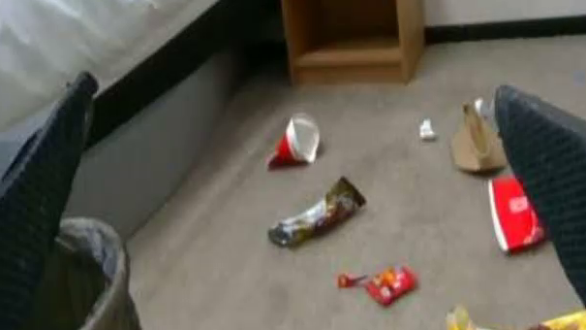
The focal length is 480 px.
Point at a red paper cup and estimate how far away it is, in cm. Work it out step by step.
Position in the image: (296, 148)
Endpoints: (280, 137), (315, 156)
Size in the image = √((315 - 280)² + (156 - 137)²) = 40 px
Physical size ≈ 9.3 cm
Depth = focal length · physical size / size in the image = 480 · 9.3 / 40 = 111.6 cm
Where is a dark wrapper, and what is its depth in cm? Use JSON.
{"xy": [342, 202], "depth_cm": 94.6}
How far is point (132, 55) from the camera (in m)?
1.027
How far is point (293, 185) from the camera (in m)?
1.095
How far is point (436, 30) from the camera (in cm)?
163.9
